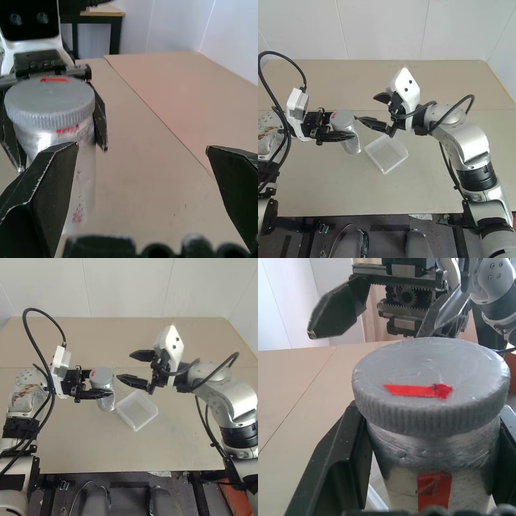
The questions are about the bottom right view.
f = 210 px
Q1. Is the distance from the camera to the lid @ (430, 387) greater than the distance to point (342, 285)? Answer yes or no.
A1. no

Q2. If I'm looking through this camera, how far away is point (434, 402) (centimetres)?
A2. 5.3 centimetres, roughly.

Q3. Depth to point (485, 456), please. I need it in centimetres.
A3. It's about 6.2 centimetres away.

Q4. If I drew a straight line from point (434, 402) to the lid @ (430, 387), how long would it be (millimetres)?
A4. approx 6 millimetres

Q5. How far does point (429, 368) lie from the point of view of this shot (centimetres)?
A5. About 6.6 centimetres from the camera.

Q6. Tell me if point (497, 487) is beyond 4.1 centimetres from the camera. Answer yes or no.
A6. yes

